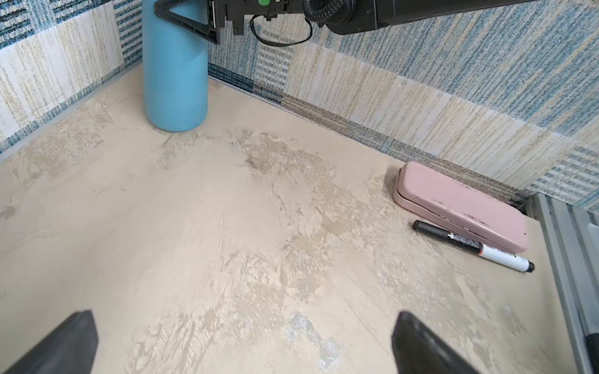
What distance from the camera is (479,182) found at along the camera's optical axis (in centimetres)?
61.0

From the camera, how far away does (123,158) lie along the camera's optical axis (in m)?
0.40

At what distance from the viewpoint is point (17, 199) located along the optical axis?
320mm

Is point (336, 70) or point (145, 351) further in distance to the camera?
point (336, 70)

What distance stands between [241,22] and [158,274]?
286 millimetres

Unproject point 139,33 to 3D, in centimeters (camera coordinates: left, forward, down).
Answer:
(31.6, 53.6, -28.6)

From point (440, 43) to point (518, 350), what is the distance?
1.203ft

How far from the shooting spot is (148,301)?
0.31 m

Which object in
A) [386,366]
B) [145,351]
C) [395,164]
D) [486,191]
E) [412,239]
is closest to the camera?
[145,351]

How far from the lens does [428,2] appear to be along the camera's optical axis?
11.11 inches

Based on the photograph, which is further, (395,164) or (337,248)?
(395,164)

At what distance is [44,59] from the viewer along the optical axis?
374 mm

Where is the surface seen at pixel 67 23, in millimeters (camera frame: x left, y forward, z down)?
(349, 385, -230)

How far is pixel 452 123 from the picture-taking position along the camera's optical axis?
0.55 m

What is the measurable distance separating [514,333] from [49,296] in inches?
20.02

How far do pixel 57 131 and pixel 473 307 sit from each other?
59.1cm

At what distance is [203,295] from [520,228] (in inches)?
16.61

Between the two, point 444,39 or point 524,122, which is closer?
point 444,39

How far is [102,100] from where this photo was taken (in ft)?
1.47

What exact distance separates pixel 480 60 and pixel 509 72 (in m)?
0.04

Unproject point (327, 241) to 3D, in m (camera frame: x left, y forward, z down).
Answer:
(-0.030, 0.416, 0.063)

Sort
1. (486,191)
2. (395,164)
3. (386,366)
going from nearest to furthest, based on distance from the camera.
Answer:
(386,366), (395,164), (486,191)

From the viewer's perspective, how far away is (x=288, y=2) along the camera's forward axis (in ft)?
1.14
